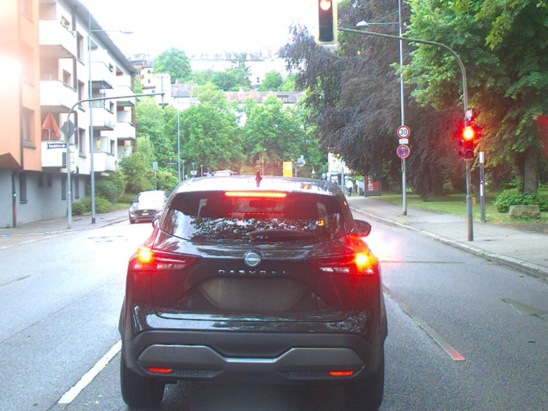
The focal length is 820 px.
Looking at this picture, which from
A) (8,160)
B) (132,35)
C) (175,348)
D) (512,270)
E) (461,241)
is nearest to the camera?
(175,348)

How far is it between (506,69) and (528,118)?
2.24m

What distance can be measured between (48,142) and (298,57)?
93.2 feet

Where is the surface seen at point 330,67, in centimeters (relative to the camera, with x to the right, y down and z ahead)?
(437, -1021, 6319)

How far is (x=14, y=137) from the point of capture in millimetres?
34153

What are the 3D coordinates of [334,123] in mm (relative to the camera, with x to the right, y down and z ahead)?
(4397, -5660, 59199)

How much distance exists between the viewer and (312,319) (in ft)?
16.9

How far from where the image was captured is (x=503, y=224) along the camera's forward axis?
94.8 feet

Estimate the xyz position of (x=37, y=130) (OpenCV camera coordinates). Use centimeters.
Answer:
(-1100, -333, 3828)

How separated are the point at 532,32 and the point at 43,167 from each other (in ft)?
75.1

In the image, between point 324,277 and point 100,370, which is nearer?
point 324,277

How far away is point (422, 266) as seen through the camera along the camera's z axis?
1661 centimetres

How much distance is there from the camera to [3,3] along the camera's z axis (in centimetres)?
3345

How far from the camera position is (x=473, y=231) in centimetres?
2677

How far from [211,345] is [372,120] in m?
45.8

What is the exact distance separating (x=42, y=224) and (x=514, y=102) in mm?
21694

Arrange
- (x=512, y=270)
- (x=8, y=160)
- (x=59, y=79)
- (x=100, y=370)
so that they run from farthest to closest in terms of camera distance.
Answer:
(x=59, y=79), (x=8, y=160), (x=512, y=270), (x=100, y=370)

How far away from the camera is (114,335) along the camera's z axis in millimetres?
8725

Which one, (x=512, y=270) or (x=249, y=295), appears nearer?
(x=249, y=295)

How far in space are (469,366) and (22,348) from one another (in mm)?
4330

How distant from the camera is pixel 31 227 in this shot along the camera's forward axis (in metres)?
35.8

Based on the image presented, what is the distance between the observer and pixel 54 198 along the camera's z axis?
43.6 meters

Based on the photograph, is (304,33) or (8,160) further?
(304,33)
